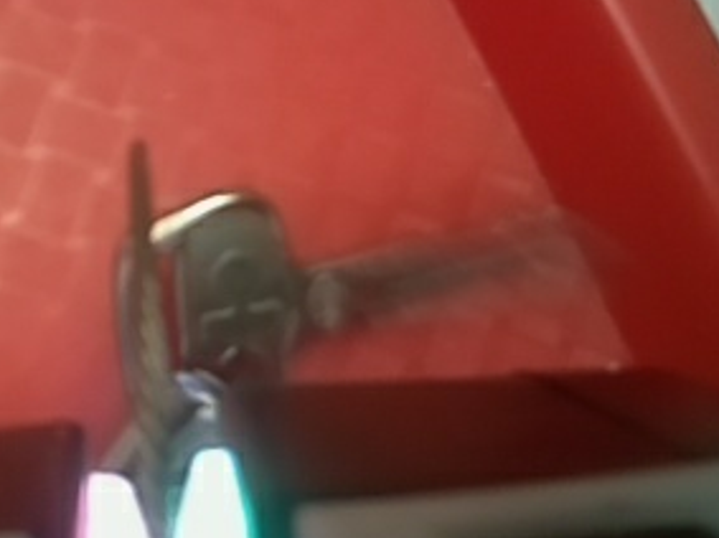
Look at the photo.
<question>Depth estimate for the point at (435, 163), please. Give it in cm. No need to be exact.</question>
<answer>10</answer>
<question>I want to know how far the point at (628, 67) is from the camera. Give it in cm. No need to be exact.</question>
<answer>9</answer>
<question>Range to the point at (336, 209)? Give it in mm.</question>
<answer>100</answer>
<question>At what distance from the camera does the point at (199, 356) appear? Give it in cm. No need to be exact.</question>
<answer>9</answer>
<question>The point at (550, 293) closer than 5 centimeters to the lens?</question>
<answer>No</answer>
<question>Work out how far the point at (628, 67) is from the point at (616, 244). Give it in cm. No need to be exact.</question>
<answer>2</answer>
